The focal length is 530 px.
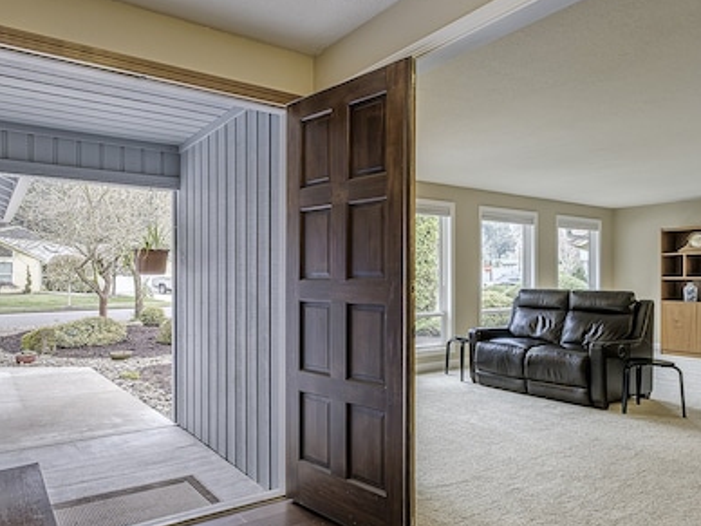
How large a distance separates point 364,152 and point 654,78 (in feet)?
7.70

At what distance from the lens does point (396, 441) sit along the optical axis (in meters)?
2.22

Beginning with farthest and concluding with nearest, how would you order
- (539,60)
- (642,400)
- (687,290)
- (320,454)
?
(687,290), (642,400), (539,60), (320,454)

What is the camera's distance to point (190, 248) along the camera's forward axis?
15.7 ft

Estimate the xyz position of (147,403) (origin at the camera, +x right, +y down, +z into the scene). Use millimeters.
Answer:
(-2307, 1597, 5709)

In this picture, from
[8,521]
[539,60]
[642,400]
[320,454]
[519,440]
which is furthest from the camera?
[642,400]

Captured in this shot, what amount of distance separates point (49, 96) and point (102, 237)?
6.48m

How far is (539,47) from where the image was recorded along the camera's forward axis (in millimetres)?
3133

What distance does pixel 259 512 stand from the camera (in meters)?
2.63

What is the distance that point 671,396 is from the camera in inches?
225

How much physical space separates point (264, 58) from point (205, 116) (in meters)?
1.29

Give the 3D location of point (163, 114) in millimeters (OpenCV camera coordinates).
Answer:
(-1400, -1097, 3862)

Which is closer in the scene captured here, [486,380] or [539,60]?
[539,60]

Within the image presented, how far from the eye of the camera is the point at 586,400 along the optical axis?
5246mm

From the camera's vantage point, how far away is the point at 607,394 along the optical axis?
205 inches

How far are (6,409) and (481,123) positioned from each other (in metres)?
5.46

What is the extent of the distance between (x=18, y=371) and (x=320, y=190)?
7093mm

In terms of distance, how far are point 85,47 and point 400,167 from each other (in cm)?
146

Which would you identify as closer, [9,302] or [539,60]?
[539,60]

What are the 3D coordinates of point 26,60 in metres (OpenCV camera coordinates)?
(-1.39, -0.86, 2.17)

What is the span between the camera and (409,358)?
2.24 m

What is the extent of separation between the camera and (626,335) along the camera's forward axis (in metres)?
5.60
